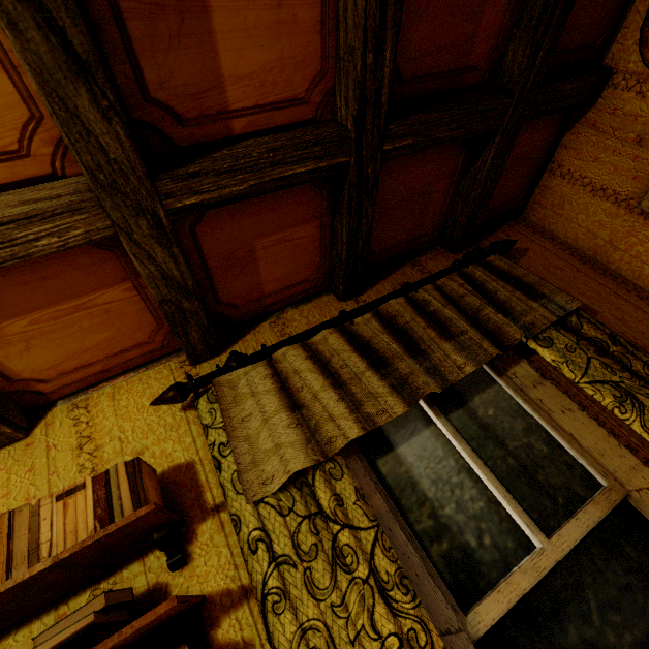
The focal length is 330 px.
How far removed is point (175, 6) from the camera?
0.83 metres

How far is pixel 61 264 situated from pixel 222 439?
0.81 metres

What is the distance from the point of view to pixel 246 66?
989 millimetres

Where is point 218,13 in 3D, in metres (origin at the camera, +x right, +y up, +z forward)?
(-0.28, 0.83, 0.88)

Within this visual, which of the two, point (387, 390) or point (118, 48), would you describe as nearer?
point (118, 48)

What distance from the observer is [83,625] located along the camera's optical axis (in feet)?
2.73

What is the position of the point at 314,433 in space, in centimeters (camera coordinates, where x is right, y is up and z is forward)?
(-4, -39, 120)

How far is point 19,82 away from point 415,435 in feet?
5.54

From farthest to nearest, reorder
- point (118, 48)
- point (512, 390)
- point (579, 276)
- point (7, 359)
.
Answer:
point (579, 276)
point (512, 390)
point (7, 359)
point (118, 48)

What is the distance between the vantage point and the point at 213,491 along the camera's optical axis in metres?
1.25

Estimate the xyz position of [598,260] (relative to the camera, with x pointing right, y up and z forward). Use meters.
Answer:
(1.76, 0.41, 2.11)

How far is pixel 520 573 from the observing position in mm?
1122

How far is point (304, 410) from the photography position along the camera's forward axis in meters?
1.25

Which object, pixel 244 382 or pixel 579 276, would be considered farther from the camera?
pixel 579 276

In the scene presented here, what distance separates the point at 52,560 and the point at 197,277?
3.29ft

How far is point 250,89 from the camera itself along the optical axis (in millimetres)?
1035

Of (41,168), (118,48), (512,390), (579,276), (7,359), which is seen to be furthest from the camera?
(579,276)

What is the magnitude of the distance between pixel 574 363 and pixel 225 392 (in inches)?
58.2

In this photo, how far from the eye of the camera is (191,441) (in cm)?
137

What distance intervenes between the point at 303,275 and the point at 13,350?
121cm

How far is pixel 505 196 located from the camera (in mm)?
2222

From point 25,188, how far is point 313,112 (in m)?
0.92

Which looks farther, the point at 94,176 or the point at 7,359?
the point at 7,359
